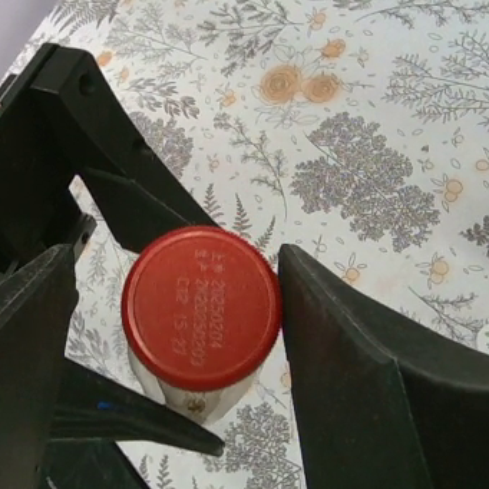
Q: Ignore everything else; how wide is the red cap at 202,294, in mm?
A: 38
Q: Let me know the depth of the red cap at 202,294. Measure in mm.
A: 136
